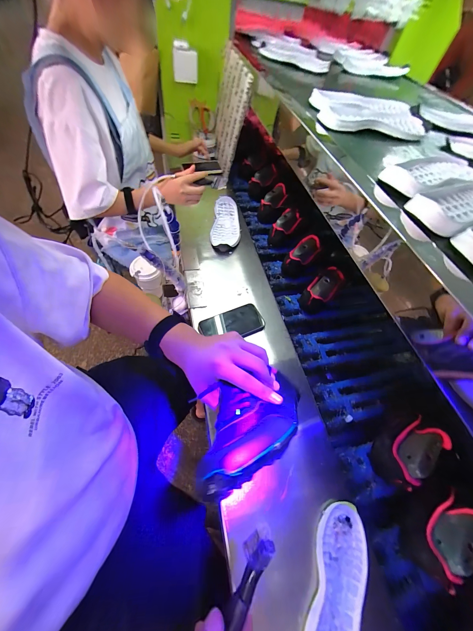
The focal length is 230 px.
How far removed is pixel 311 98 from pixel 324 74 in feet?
1.311

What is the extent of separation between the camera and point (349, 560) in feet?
1.296

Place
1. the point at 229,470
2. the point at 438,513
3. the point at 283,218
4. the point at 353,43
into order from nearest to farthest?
the point at 229,470 < the point at 438,513 < the point at 283,218 < the point at 353,43

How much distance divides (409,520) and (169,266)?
72.3 centimetres

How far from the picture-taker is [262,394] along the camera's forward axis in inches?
10.72

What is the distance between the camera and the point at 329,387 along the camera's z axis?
0.602 m

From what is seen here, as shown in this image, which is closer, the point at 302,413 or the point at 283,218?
the point at 302,413

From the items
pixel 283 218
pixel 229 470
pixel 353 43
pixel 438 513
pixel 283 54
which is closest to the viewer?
pixel 229 470

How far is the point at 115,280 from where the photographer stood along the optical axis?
0.385 meters

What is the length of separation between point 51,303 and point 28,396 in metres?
0.109

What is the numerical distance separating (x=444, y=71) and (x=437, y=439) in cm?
228.6

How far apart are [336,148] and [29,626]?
3.041ft

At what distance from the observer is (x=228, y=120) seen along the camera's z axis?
0.972m

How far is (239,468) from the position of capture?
187mm

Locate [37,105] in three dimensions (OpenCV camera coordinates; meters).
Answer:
(-0.475, -0.504, 0.543)

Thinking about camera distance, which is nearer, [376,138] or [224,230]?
[376,138]

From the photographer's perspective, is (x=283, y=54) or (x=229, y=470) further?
(x=283, y=54)

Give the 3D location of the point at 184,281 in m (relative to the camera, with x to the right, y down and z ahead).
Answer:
(-0.143, -0.094, 0.631)

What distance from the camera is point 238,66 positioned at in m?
0.888

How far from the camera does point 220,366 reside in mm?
286

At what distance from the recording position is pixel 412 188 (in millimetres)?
384

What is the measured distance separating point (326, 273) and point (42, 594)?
29.47 inches

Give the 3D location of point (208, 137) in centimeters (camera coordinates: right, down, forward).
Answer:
(-13.8, -87.5, 113.3)
